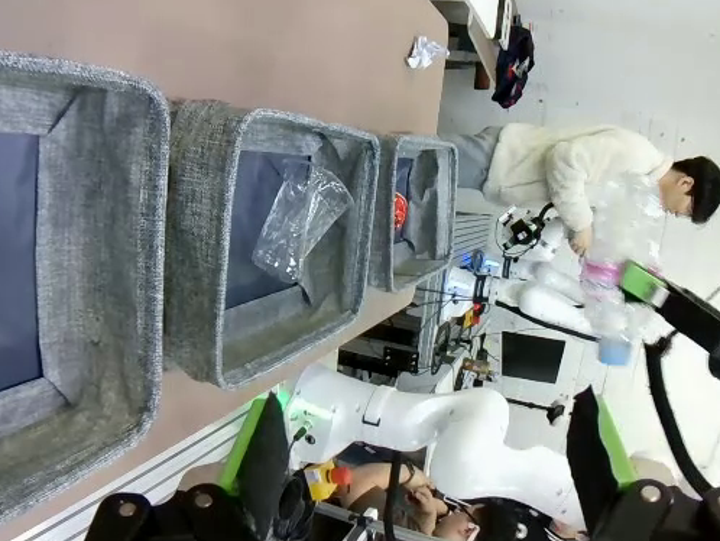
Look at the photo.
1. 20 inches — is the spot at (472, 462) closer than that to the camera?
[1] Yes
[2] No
[2] No
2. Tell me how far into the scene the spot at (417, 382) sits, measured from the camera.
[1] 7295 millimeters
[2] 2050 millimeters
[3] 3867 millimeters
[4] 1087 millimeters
[2] 2050 millimeters
